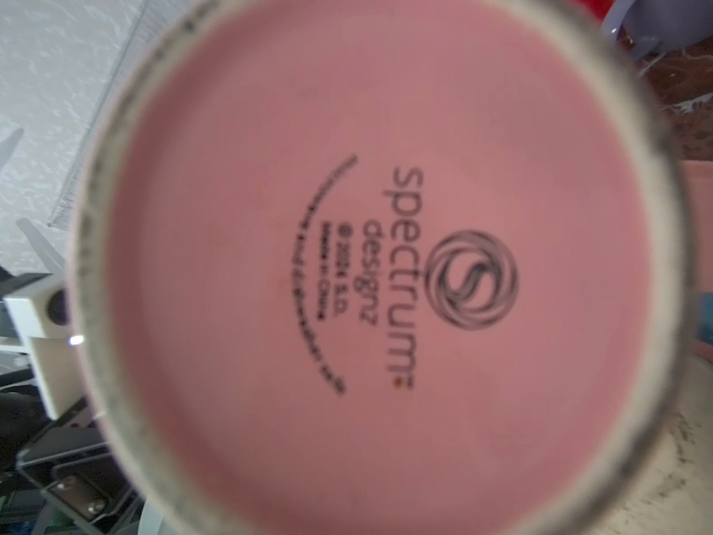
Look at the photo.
Report the depth value at point (72, 137). 49.0 cm.
Please verify whether the lens is less than 7.4 cm from point (345, 467). Answer yes or no. Yes.
What depth would a depth sensor at the camera report for point (657, 515)? 11.9 cm.
What's the distance from my viewpoint to point (65, 248)? 53.1 cm.
